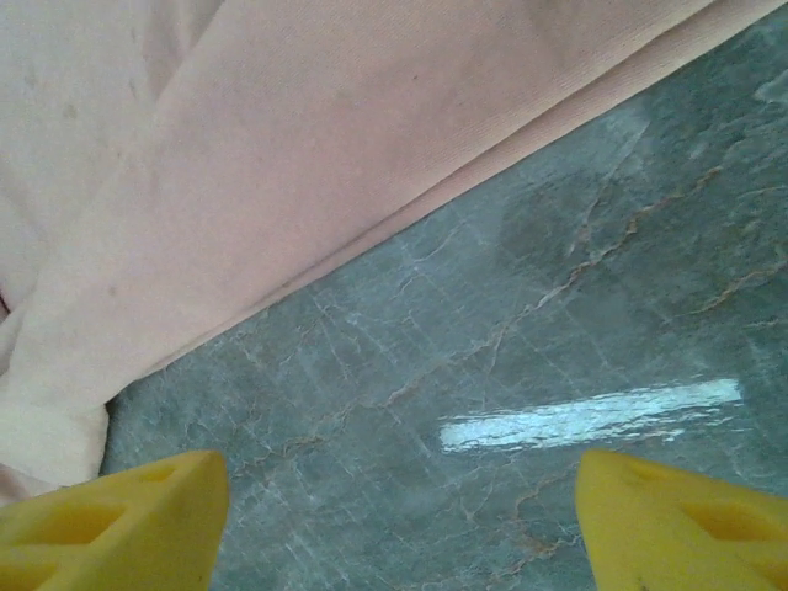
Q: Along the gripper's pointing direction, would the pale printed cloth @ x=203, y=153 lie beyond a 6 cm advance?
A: yes
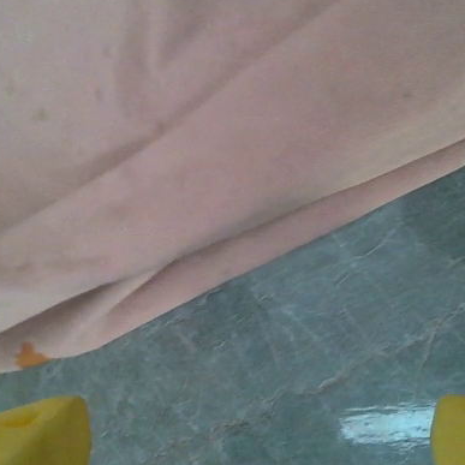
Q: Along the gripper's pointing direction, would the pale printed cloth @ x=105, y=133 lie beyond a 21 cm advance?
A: no
